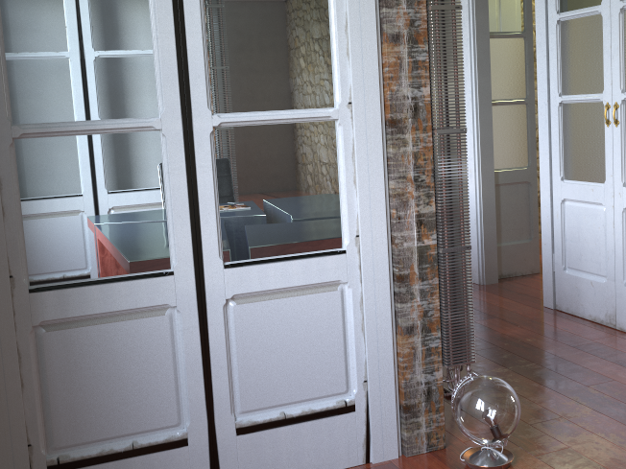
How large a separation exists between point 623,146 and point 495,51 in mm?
1606

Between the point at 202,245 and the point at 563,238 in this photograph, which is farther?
the point at 563,238

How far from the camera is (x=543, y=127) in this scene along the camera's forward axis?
4573 millimetres

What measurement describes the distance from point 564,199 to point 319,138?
2.26m

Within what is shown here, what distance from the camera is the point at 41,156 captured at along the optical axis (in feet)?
7.91

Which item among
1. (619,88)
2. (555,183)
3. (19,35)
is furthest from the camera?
(555,183)

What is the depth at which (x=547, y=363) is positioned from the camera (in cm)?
376

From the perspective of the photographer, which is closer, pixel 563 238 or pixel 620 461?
pixel 620 461

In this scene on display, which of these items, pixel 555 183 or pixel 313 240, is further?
pixel 555 183

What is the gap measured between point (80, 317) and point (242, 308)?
1.56 ft

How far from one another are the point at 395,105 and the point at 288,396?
994 mm

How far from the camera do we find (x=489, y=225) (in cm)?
539

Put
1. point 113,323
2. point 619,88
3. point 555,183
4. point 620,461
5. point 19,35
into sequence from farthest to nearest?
point 555,183, point 619,88, point 620,461, point 113,323, point 19,35

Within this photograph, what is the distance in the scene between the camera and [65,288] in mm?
2462

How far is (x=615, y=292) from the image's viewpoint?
4168mm

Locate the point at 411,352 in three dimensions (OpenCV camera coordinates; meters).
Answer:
(0.33, 0.39, 2.83)

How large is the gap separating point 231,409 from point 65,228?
0.75 metres

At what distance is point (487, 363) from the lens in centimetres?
381

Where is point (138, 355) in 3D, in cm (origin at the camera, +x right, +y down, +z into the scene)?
(-51, 36, 256)

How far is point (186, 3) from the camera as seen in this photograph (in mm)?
2477

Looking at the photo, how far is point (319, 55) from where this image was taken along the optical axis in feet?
8.67

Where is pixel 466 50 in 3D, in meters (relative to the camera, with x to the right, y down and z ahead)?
(0.96, -1.16, 5.27)

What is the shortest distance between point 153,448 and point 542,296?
304 centimetres
